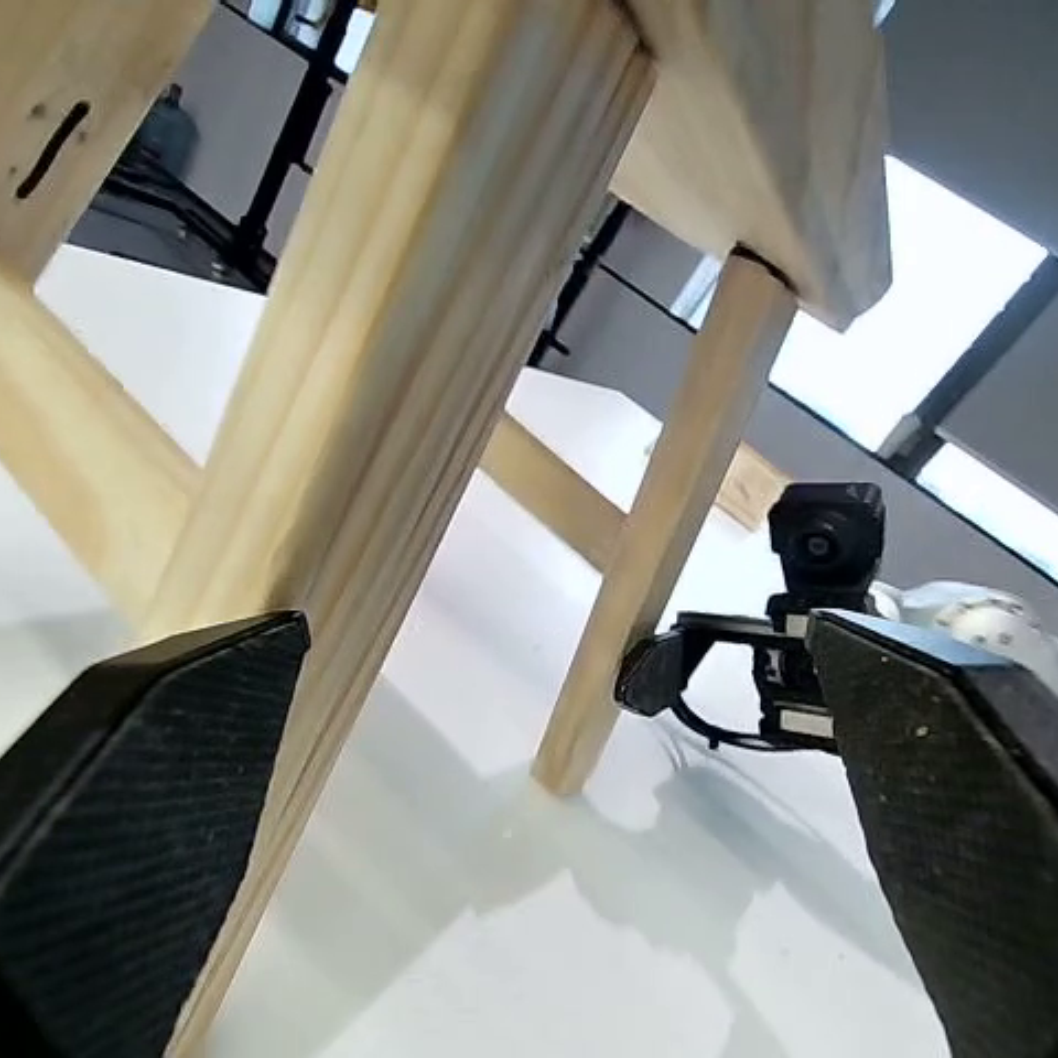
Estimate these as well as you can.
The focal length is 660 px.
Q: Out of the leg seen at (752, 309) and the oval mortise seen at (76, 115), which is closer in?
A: The oval mortise is closer.
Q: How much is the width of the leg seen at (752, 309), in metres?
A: Best guess: 0.03 metres.
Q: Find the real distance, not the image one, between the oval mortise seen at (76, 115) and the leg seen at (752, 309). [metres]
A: About 0.22 metres.
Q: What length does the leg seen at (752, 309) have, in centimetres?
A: close to 23 centimetres
